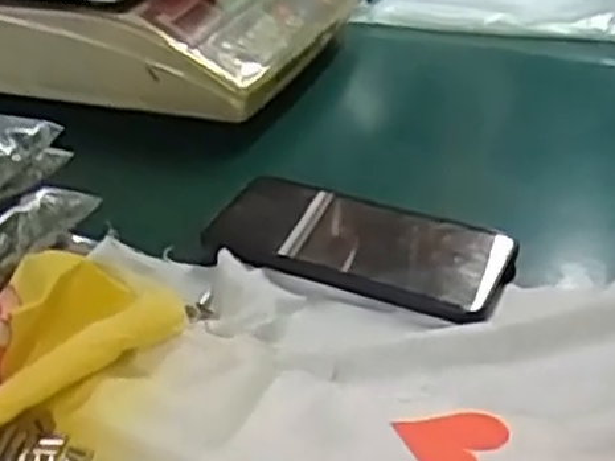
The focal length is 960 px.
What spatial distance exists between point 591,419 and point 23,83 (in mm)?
492

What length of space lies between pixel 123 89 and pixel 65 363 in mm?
304

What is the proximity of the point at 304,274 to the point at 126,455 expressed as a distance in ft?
0.509

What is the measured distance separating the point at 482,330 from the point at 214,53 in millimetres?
319

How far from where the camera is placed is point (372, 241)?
0.518m

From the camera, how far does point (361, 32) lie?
0.894m

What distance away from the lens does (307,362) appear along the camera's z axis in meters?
0.450

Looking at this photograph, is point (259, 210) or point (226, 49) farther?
point (226, 49)

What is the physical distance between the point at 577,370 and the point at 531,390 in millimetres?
28

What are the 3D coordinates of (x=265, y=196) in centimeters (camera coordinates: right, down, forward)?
(-2.6, -2.1, 57.3)

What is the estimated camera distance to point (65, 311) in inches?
17.89

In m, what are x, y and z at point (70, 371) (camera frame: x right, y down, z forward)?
(-0.107, 0.064, 0.426)

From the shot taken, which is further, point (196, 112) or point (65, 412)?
point (196, 112)

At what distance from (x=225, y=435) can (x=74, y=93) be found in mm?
381

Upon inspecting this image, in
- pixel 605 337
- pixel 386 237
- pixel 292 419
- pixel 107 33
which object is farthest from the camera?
pixel 107 33

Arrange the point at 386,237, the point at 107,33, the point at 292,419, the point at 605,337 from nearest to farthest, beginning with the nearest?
the point at 292,419 < the point at 605,337 < the point at 386,237 < the point at 107,33

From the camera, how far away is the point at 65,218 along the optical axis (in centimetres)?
50.4

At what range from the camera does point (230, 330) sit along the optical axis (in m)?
0.463

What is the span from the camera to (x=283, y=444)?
1.330ft

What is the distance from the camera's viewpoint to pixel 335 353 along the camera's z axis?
1.498 feet

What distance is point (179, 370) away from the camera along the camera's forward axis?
43.6 cm

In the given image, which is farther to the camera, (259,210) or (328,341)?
(259,210)

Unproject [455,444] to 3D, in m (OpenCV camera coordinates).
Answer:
(0.062, 0.090, 0.410)
